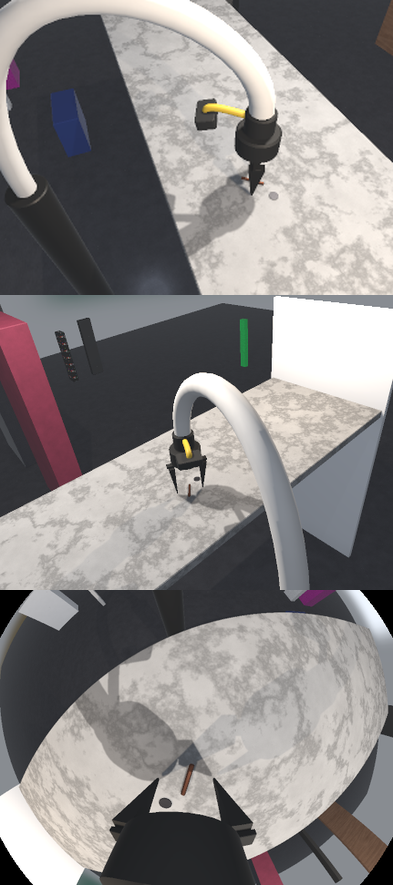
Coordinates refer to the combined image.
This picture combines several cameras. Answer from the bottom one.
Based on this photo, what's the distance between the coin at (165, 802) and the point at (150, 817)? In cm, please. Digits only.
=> 14.4
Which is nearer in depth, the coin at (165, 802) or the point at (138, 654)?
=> point at (138, 654)
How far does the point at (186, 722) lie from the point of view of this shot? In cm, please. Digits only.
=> 16.9
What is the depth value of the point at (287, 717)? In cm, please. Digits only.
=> 17.2
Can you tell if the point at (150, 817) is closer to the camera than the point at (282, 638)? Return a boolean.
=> true
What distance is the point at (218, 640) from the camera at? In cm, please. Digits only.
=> 14.8
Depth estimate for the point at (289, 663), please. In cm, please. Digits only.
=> 15.5
